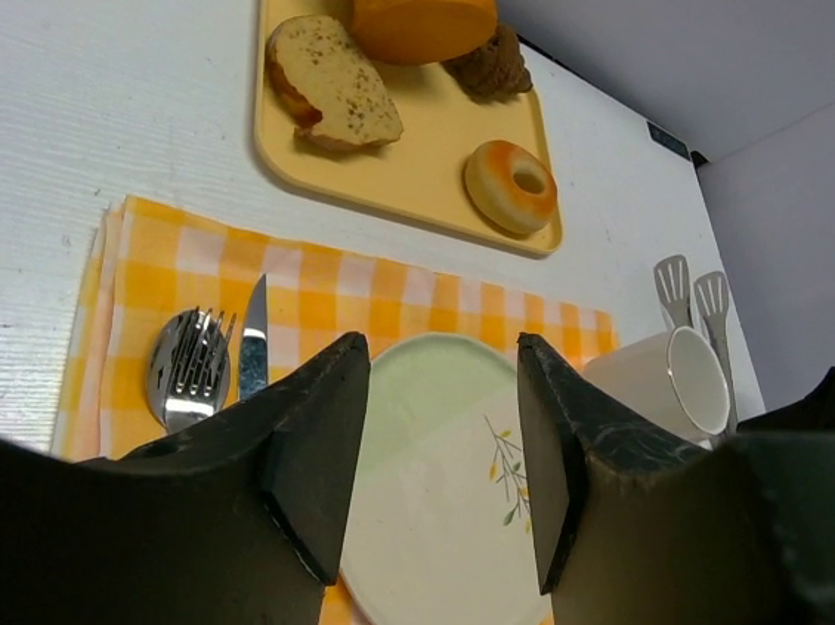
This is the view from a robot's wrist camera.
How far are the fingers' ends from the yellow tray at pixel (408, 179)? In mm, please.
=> 342
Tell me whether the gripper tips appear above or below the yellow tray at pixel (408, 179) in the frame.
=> below
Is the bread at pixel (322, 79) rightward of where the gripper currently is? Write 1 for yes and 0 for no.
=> 0
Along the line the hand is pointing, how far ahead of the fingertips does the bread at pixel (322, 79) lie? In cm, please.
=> 29.7
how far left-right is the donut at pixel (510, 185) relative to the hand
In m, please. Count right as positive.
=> 0.045
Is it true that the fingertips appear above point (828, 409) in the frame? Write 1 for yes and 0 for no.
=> 1
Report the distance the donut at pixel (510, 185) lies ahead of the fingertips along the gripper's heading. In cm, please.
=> 29.7
